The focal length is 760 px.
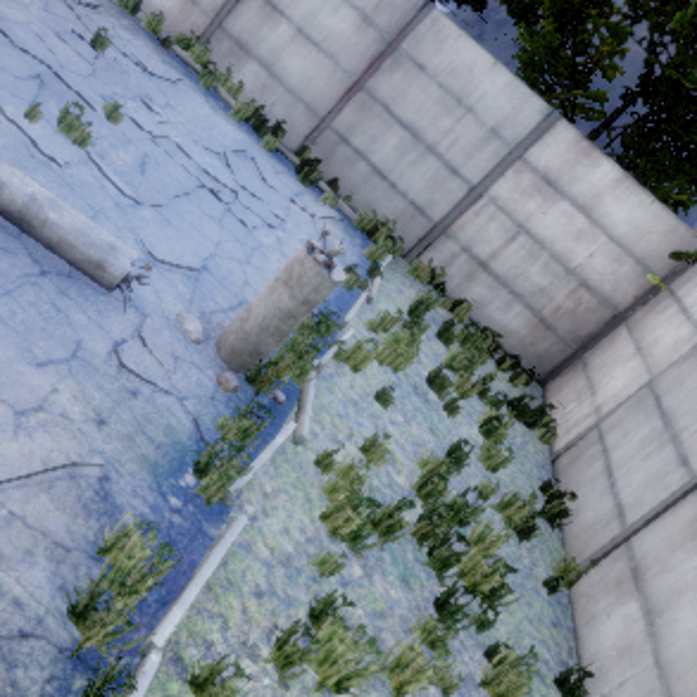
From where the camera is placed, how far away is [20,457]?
478 centimetres

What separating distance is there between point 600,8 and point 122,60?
936cm

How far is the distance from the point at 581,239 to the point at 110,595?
37.3 ft

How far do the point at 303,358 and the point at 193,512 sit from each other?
2750mm

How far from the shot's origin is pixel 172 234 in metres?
8.44

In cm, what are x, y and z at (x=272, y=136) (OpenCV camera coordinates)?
(-139, -386, 1334)

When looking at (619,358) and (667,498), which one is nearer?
(667,498)

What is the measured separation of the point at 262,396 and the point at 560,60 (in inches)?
490

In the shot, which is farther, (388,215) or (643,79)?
(643,79)

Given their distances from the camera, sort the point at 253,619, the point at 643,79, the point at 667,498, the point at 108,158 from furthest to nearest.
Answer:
the point at 643,79
the point at 667,498
the point at 108,158
the point at 253,619

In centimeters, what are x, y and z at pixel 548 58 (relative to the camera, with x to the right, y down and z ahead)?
(395, -590, 1541)

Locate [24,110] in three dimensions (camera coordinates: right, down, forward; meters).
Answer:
(-3.66, -2.68, 7.87)

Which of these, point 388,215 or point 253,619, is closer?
point 253,619

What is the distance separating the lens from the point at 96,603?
4.31m

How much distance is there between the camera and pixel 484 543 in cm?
861

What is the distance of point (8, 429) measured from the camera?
4.87 m

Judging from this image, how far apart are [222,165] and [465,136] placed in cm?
484

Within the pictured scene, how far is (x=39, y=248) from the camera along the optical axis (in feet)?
21.1

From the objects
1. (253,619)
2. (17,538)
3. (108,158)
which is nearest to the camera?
(17,538)

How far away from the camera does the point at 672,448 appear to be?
10.1 metres

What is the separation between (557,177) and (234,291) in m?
7.48

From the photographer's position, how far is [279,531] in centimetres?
639

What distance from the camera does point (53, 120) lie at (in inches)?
325
